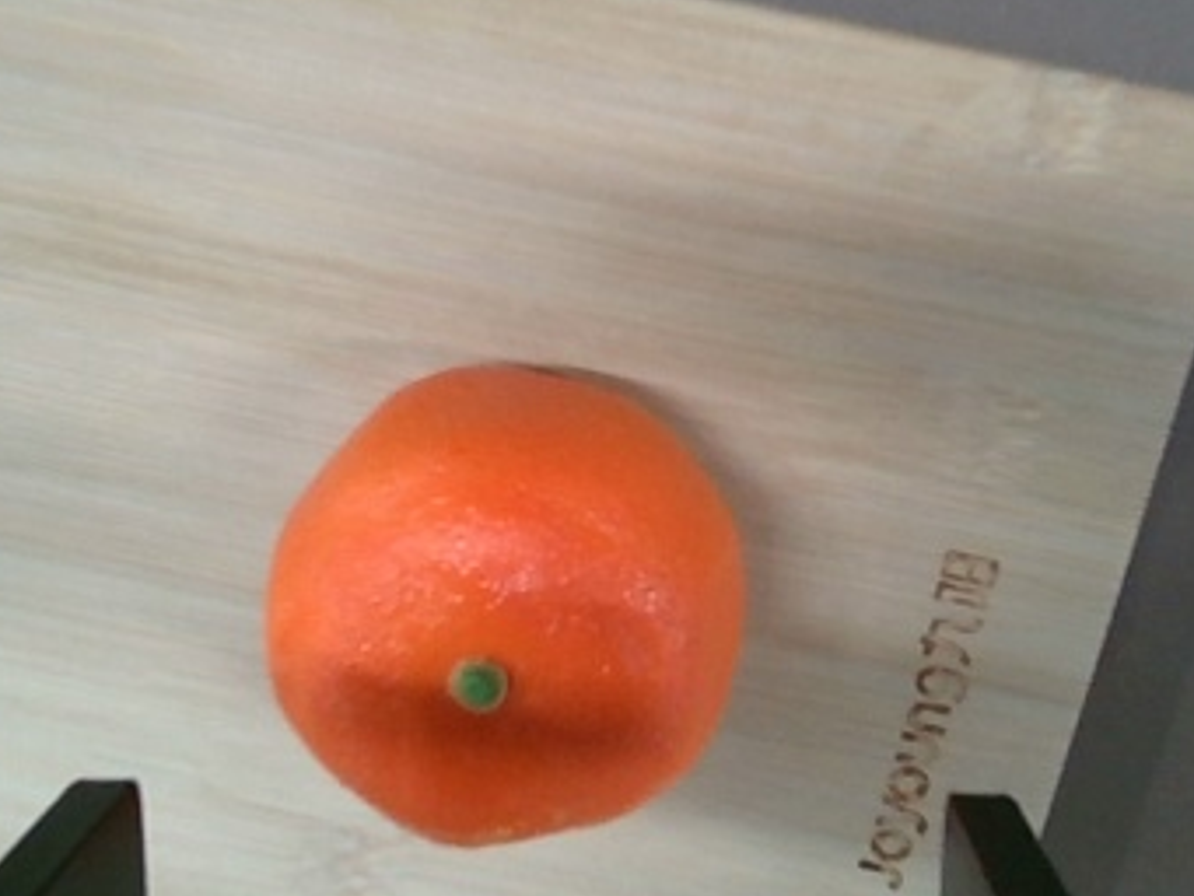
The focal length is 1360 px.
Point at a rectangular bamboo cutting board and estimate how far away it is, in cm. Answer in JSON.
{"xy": [124, 180], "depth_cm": 23.7}
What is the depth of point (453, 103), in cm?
23.0
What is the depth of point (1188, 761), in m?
0.260
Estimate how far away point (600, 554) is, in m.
0.192
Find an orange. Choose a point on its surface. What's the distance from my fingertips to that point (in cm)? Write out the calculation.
Where the fingertips would meet: pixel (545, 867), depth ≈ 16.4 cm
Orange: pixel (505, 568), depth ≈ 19.1 cm
Forward = object depth - fingertip depth = 19.1 - 16.4 = 2.7 cm
Right of the fingertips ≈ -0.7 cm
Down from the fingertips ≈ -3.2 cm
Total distance = sqrt(forward^2 + right^2 + down^2) = sqrt(2.7^2 + (-0.7)^2 + (-3.2)^2) = 4.2 cm
